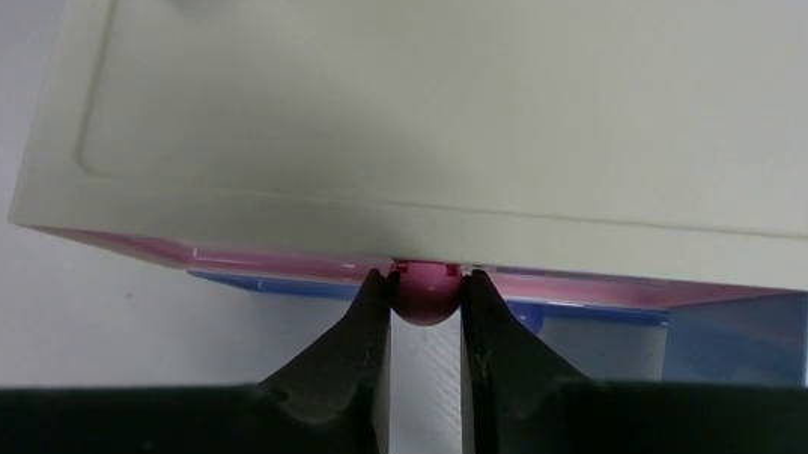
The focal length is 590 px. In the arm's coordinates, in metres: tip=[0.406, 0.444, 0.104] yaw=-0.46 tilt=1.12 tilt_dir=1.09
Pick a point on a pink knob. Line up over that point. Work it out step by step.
Pink knob: pixel (425, 301)
Where the gripper would land: (423, 284)
Error right in the image ~ 0.000 m
Error up in the image ~ -0.006 m
Image right, in the arm's axes = (cos(yaw), sin(yaw)) = (cos(-0.46), sin(-0.46)) = (0.896, -0.444)
Image up, in the arm's axes = (-sin(yaw), cos(yaw)) = (0.444, 0.896)
Move = error right * image right + error up * image up = 0.000 * (0.896, -0.444) + (-0.006) * (0.444, 0.896) = (-0.003, -0.005) m
New position = tip + move = (0.406, 0.444) + (-0.003, -0.005) = (0.403, 0.439) m
Length of the move = sqrt((-0.003)**2 + (-0.005)**2) = 0.006 m
Lined up before the move (within 0.02 m)? 0.006 < 0.02, so yes
